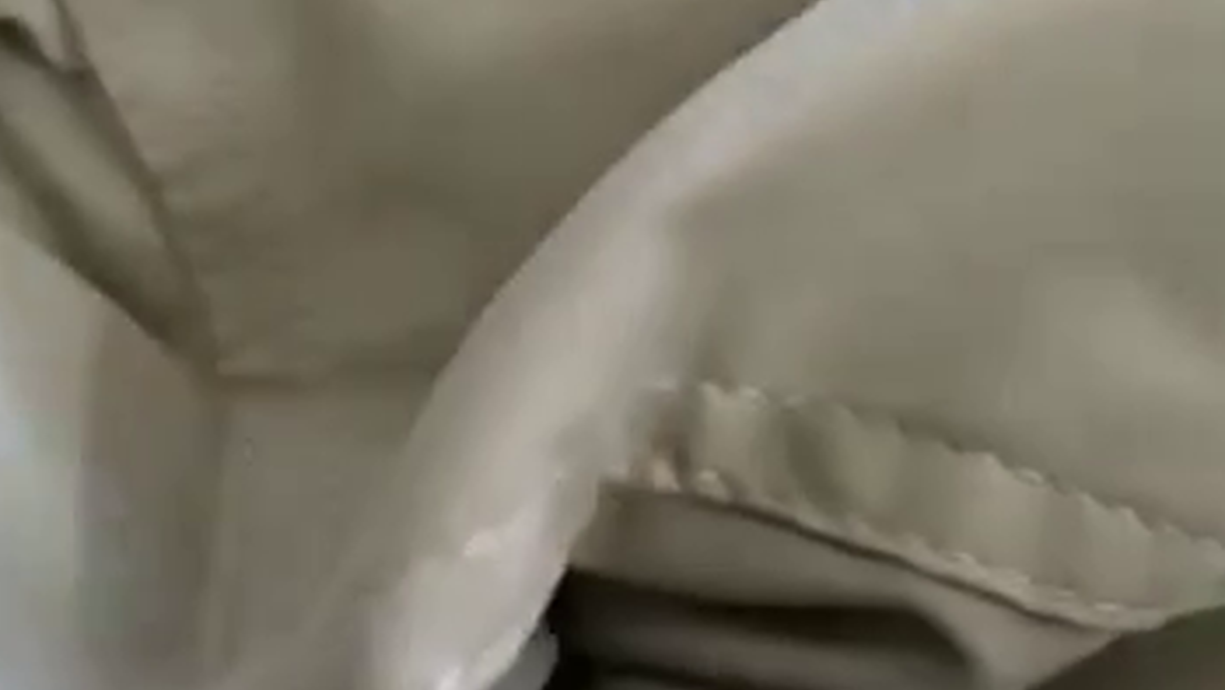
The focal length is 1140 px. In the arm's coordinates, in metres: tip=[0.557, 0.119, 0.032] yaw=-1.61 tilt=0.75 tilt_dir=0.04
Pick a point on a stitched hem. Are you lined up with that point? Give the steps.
Stitched hem: pixel (908, 495)
Where the gripper would land if lowered vertically: (644, 622)
Error right in the image ≈ 0.018 m
Error up in the image ≈ 0.002 m
Image right, in the arm's axes = (cos(yaw), sin(yaw)) = (cos(-1.61), sin(-1.61)) = (-0.039, -0.999)
Image up, in the arm's axes = (-sin(yaw), cos(yaw)) = (0.999, -0.039)
Move = error right × image right + error up × image up = 0.018 × (-0.039, -0.999) + 0.002 × (0.999, -0.039) = (0.001, -0.018) m
New position = tip + move = (0.557, 0.119) + (0.001, -0.018) = (0.558, 0.101) m
Length of the move = √(0.001² + (-0.018)²) = 0.018 m
Lined up (within 0.02 m)? 0.018 < 0.02, so yes
